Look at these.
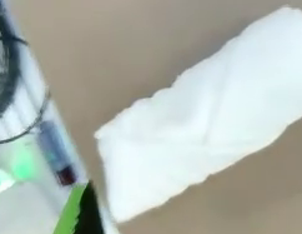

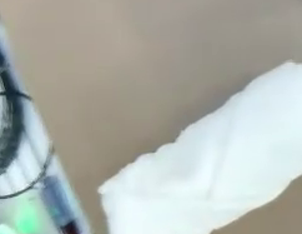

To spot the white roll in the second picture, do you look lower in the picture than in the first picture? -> yes
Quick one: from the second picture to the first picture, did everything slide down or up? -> up
